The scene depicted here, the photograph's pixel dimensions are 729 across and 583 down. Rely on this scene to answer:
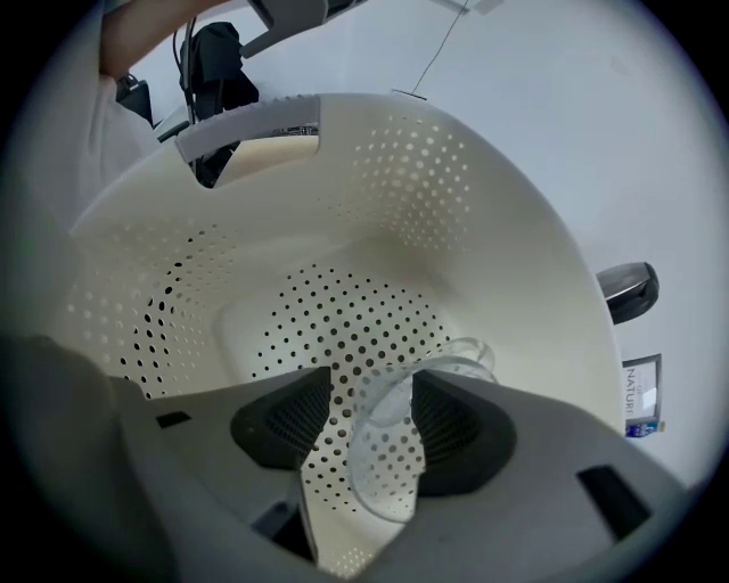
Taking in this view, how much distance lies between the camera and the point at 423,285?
21.6 cm

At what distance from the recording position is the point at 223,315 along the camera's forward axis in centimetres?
17.3

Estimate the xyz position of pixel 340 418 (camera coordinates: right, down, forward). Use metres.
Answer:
(-0.030, 0.144, 0.166)

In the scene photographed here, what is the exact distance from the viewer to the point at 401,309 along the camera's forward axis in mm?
206

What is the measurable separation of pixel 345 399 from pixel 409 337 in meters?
0.102

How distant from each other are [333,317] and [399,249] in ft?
0.399

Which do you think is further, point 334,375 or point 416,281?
point 416,281

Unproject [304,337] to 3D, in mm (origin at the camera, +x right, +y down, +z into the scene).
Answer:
(-70, 53, 183)

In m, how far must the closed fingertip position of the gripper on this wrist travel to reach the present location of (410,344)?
0.107

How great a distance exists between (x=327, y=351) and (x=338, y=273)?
0.092m

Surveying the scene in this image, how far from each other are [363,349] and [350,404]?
0.066 meters

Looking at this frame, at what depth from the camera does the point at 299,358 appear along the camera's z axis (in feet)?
0.578

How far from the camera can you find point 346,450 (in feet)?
0.516

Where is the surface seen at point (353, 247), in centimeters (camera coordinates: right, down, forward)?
(-1.7, -5.5, 21.6)

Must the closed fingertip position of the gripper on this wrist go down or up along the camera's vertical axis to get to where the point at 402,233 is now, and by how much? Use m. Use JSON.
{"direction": "up", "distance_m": 0.126}

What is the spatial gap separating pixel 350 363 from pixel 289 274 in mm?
126

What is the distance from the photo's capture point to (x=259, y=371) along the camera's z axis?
6.54 inches

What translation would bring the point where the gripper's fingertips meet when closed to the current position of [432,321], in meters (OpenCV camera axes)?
(0.089, -0.014, 0.099)

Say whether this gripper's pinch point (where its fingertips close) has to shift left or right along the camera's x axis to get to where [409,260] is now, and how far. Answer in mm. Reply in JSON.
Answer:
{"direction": "right", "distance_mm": 63}

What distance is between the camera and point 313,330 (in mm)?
186

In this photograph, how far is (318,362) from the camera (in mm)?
178

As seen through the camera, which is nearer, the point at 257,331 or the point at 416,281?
the point at 257,331

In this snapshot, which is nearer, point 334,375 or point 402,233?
point 334,375

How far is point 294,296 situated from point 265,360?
81 mm

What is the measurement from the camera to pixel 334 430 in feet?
0.531
